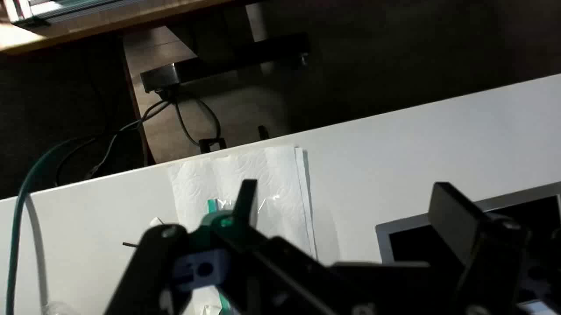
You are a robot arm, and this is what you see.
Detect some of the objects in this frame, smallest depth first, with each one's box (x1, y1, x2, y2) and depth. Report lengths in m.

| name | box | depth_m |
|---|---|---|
| green strip | [207, 199, 230, 314] | 0.445 |
| white paper towel | [167, 146, 316, 314] | 0.454 |

